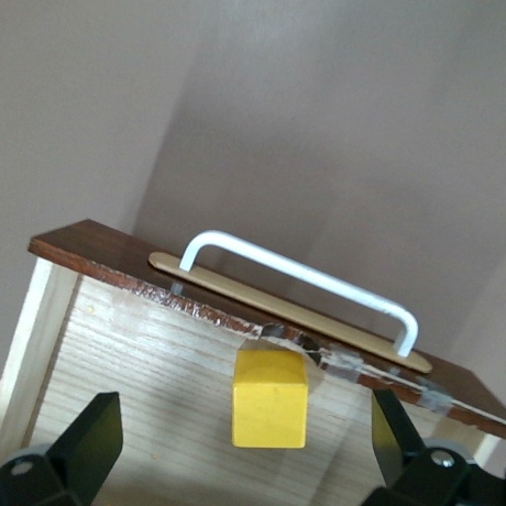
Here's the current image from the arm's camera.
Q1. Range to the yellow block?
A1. approx. 277 mm

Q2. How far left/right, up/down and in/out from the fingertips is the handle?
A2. left: 23 mm / up: 50 mm / forward: 114 mm

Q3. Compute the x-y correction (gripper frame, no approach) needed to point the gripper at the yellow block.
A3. right: 8 mm / down: 66 mm

